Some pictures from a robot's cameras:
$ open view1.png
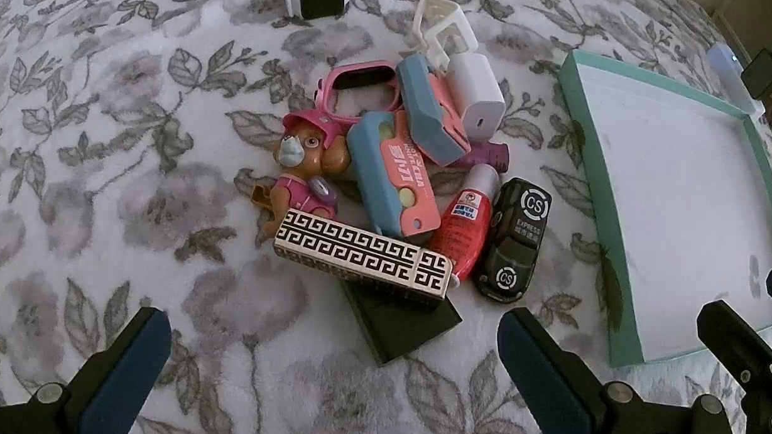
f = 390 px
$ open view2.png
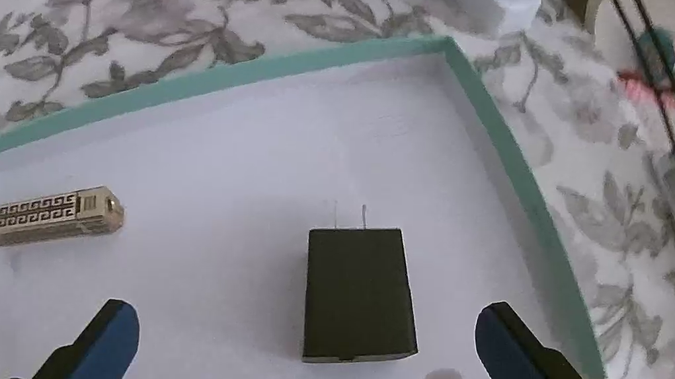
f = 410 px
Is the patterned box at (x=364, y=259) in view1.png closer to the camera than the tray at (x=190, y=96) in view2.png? yes
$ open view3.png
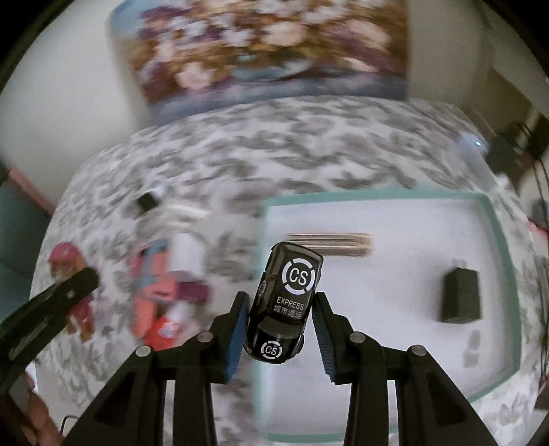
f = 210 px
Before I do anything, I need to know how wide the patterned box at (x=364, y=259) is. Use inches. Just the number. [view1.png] 0.8
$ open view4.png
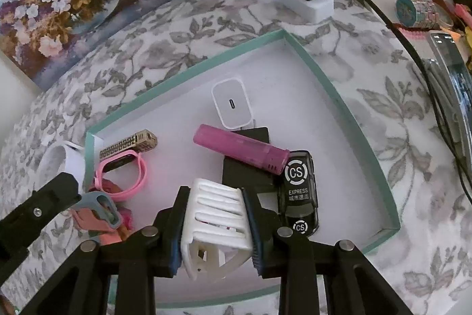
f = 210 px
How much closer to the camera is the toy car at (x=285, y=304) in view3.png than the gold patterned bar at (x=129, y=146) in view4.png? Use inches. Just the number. 4.8
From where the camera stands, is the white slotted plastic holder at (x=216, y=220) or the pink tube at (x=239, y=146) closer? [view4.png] white slotted plastic holder
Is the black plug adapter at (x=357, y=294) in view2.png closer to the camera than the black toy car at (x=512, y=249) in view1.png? yes
